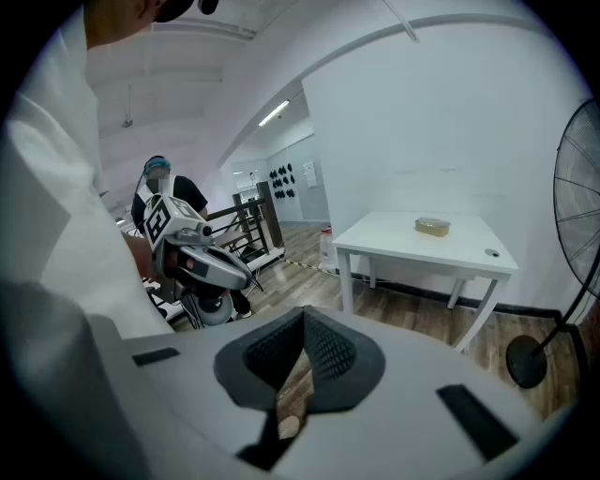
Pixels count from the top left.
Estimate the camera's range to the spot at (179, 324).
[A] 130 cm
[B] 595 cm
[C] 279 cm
A
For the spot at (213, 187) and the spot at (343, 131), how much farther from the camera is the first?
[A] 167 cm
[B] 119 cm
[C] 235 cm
C
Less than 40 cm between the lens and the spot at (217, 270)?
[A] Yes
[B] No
A
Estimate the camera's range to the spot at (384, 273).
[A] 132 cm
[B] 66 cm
A
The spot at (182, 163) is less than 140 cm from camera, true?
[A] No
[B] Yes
A
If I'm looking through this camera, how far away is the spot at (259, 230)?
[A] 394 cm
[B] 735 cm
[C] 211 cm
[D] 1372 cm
C
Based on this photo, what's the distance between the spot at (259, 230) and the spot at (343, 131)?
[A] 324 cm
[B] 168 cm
B
